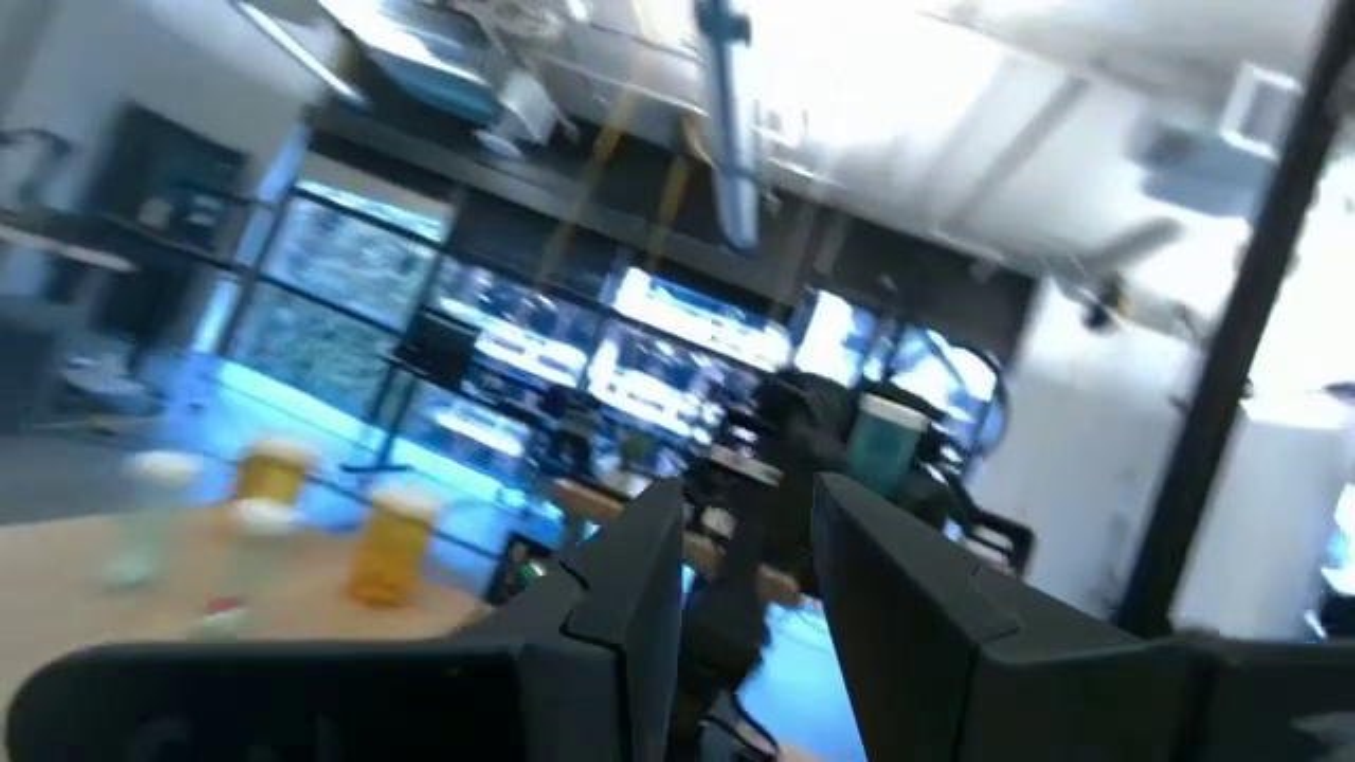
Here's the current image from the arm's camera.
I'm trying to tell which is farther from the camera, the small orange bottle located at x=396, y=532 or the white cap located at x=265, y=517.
The small orange bottle is the farther one.
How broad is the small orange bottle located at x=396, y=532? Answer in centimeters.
My estimate is 4 centimeters.
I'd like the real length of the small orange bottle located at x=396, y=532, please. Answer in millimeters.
Best guess, 69 millimeters.
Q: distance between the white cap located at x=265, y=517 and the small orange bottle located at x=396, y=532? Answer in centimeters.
About 10 centimeters, straight-line.
